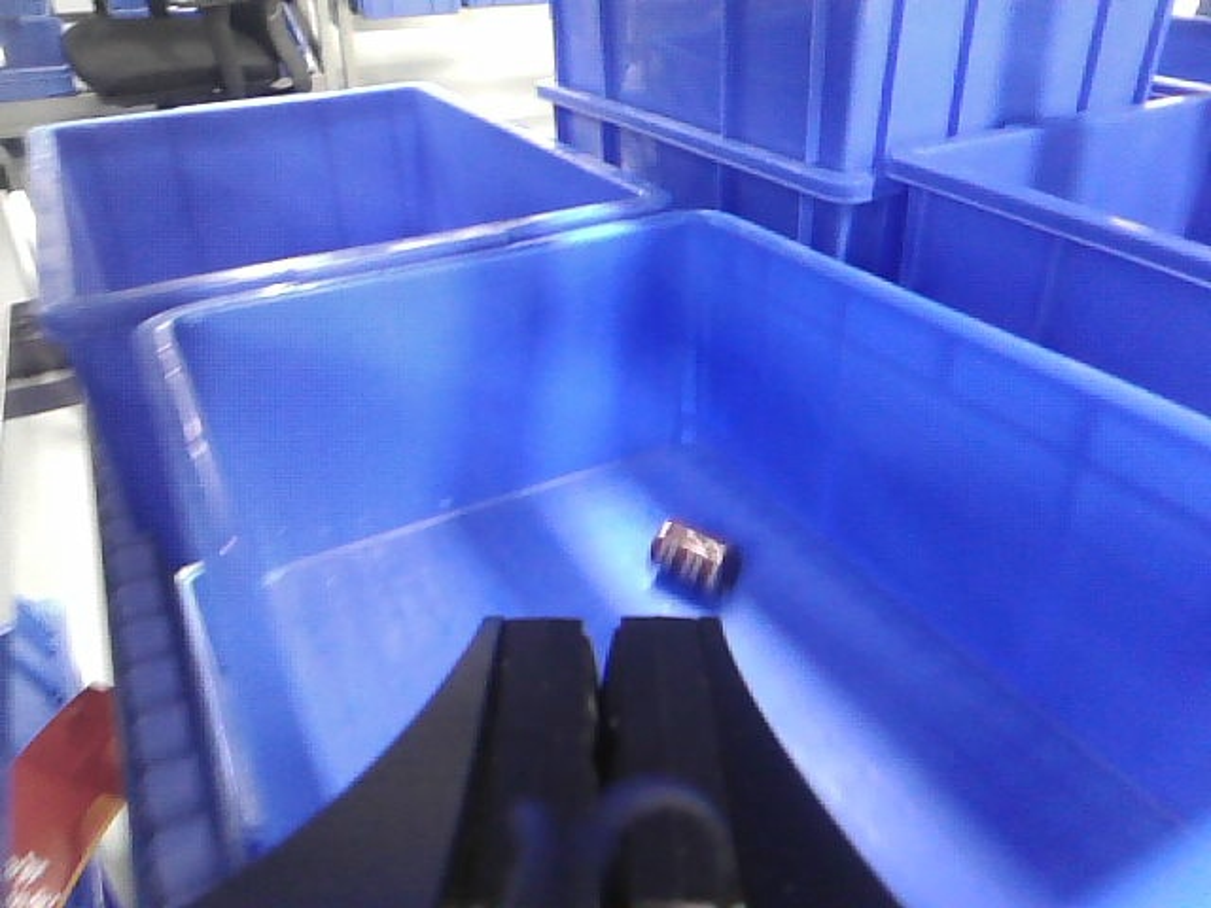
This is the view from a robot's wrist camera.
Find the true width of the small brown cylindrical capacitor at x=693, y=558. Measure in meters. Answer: Approx. 0.031 m.
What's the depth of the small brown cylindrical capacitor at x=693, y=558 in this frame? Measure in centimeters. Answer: Approx. 50.0 cm.
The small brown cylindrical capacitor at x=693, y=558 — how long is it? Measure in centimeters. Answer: Approx. 4.8 cm.
